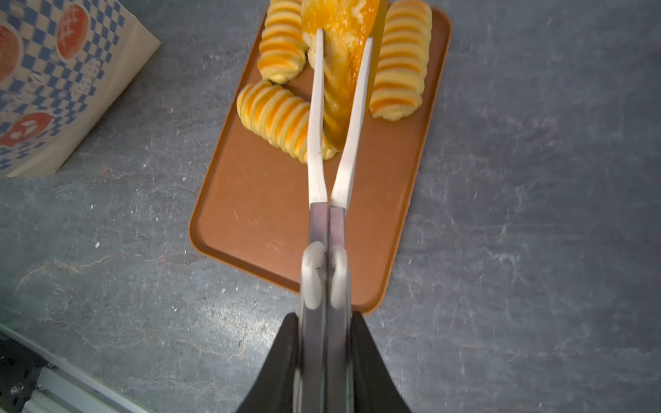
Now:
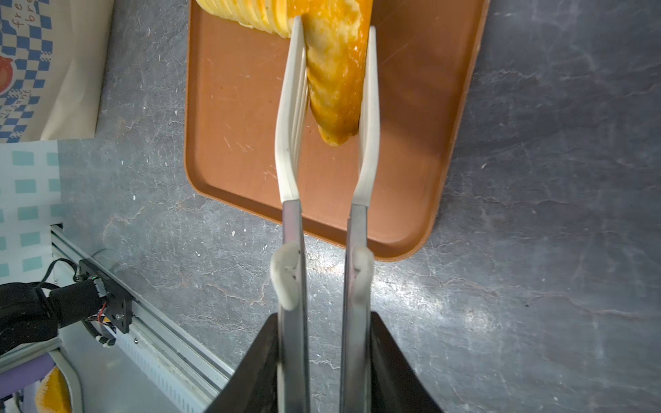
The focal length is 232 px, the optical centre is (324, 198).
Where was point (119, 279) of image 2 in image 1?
[28, 340]
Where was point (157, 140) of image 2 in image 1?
[152, 196]
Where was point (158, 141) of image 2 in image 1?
[153, 197]
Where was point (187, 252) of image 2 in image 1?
[160, 307]
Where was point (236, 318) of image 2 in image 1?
[208, 375]
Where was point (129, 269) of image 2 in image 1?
[54, 326]
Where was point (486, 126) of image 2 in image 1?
[412, 240]
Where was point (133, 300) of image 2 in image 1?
[45, 367]
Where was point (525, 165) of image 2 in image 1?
[428, 264]
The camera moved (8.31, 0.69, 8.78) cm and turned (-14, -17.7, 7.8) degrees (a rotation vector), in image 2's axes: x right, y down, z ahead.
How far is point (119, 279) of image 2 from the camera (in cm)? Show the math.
Match in image 1: (28, 340)
Lens distortion: small, but non-square pixels can throw off triangulation
Estimated depth ~ 41.8 cm
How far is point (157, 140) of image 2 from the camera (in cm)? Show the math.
Match in image 1: (152, 196)
Lens distortion: small
Corrected for the turn = (152, 196) rotated by (14, 17.7, -7.8) degrees = (240, 159)
Shift in x = 240 - 157 = 83 px
Pixels from centre = 240 - 324 = -84 px
Depth = (focal length * move right - pixels from centre * move ahead) / shift = (232 * 8.31 - (-84) * 8.78) / 83 = (1927.92 - (-737.52)) / 83 = 2665.44 / 83 = 32.1 cm
